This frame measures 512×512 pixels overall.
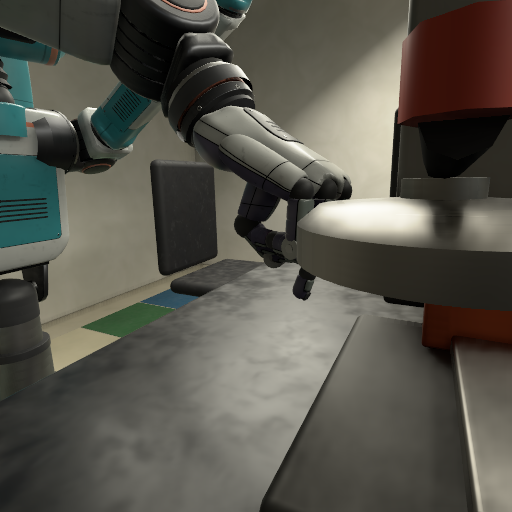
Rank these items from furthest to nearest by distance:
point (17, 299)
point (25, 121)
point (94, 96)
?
point (94, 96) → point (17, 299) → point (25, 121)

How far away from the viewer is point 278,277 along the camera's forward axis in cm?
69.5

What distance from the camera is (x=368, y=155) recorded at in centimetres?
330.7

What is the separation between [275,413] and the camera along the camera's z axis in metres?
0.291

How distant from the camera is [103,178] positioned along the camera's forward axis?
9.972 ft

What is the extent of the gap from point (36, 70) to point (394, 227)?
10.394 feet

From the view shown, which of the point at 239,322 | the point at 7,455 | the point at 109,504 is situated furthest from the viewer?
the point at 239,322

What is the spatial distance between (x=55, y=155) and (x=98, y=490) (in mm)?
618

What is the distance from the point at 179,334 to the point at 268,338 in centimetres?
11.6

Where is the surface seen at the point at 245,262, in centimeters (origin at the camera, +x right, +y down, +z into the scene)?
(-6.7, 4.2, 219.5)

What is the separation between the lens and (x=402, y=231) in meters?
0.077

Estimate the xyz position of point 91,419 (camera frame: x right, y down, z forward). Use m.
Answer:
(-0.138, 0.137, 0.288)

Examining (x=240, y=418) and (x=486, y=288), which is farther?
(x=240, y=418)

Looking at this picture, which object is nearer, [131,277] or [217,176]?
[131,277]

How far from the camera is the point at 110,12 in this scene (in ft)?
0.730

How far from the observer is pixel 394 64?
305.9 centimetres

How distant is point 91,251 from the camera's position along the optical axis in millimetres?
2988

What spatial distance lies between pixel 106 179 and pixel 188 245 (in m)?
1.540

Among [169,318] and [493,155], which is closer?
[493,155]

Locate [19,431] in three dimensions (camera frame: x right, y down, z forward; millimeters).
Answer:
(-190, 141, 276)

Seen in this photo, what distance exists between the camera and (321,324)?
0.467m

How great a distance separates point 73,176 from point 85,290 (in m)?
0.960

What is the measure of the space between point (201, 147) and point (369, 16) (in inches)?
144.37
